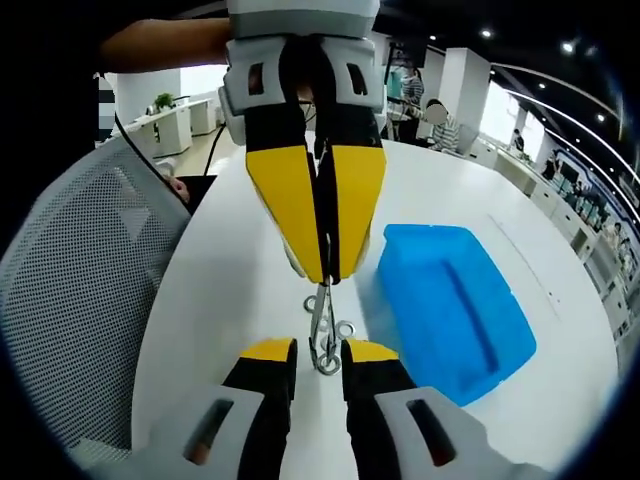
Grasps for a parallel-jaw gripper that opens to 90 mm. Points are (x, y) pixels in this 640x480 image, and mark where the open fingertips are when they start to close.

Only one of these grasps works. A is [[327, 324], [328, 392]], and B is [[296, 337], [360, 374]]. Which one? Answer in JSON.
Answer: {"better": "A", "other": "slips"}

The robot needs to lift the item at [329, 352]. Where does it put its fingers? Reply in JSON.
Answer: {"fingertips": [[324, 333], [335, 379]]}

